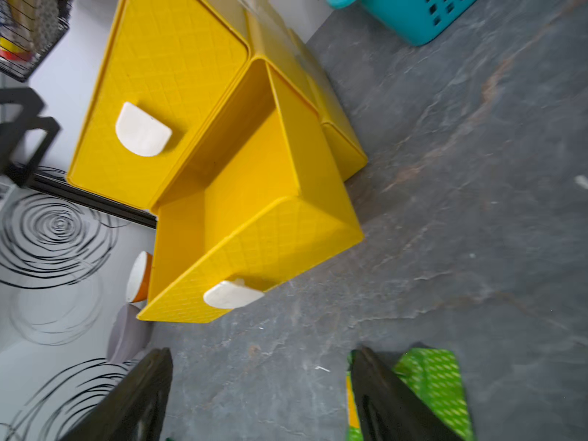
lateral correction for the basket at (x=9, y=32): Left
TCP approach distance the basket at (x=9, y=32): 25.9 centimeters
Gripper-view vertical move to the basket at (x=9, y=32): Up
